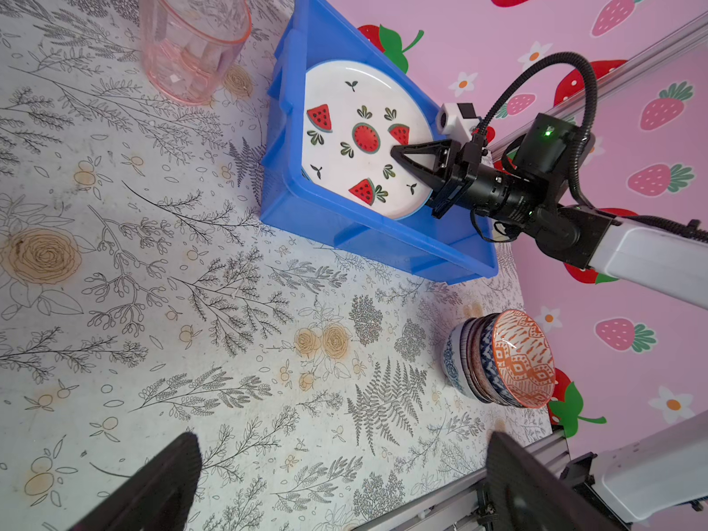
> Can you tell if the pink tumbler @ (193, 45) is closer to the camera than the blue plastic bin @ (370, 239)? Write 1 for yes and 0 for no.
1
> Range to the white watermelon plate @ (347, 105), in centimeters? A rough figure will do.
It's about 39 cm away.
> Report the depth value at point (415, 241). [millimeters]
It's about 345 mm away.
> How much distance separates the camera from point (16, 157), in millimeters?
Depth: 212 mm.
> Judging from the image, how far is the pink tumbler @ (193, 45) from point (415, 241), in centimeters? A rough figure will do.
Roughly 27 cm.
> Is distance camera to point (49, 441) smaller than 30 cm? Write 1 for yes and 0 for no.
1
